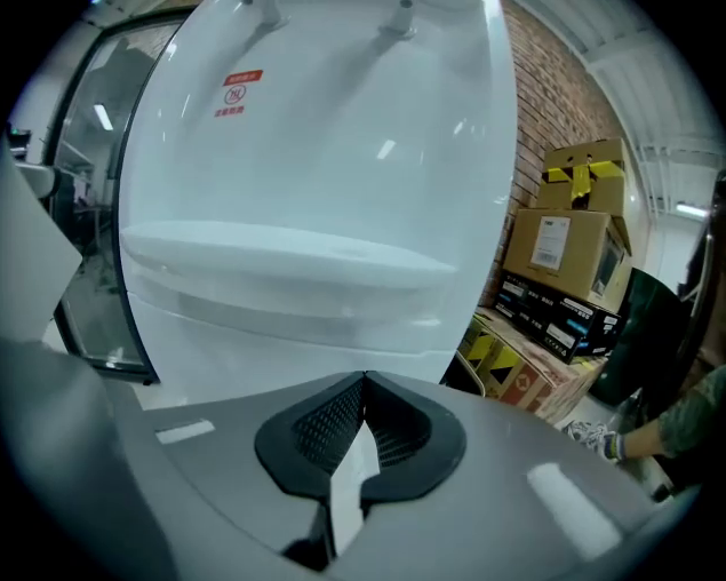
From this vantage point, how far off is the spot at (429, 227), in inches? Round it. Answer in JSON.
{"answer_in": 4}

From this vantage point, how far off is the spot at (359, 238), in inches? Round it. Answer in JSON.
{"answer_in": 4}

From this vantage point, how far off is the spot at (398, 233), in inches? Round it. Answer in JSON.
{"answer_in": 4}

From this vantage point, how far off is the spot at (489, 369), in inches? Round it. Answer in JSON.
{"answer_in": 14}

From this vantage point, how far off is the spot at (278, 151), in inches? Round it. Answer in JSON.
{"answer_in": 4}

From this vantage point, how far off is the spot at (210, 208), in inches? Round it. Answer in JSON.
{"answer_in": 4}

